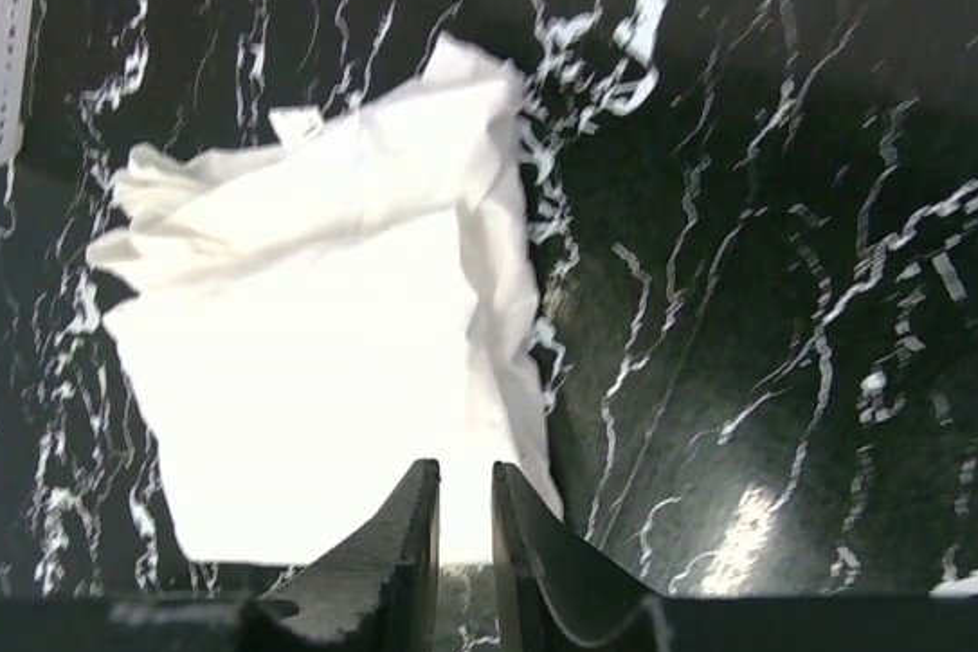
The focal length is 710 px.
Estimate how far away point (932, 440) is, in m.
0.26
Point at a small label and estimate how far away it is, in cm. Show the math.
Location: (294, 123)
Endpoints: (275, 133), (318, 111)
Span in pixels = √((318 - 275)² + (133 - 111)²) = 48 px
True span ≈ 2.5 cm
Depth = focal length · true span / span in pixels = 710 · 2.5 / 48 = 37.0 cm
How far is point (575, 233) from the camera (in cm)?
30.5
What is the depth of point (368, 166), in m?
0.32
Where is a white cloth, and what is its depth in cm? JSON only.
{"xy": [323, 334], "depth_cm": 31.8}
